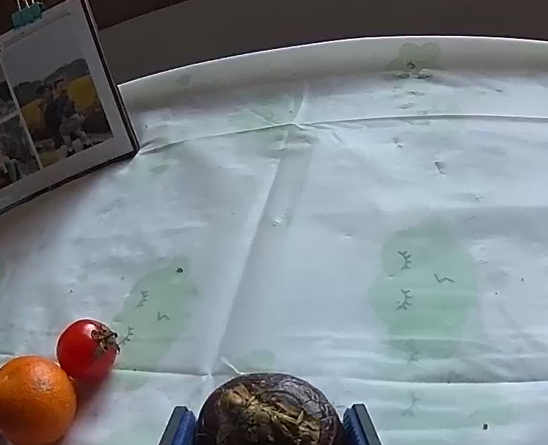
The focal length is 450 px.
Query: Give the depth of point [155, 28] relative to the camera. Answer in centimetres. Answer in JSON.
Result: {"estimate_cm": 66.2}
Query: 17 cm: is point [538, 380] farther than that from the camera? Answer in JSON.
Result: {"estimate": false}
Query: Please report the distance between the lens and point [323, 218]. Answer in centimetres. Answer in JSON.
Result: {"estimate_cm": 22.2}
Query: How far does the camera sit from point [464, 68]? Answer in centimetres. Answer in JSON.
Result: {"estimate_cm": 32.2}
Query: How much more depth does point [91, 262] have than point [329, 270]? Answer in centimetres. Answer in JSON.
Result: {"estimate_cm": 5.2}
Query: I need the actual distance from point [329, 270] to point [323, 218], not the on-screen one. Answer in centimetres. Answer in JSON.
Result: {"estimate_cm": 3.6}
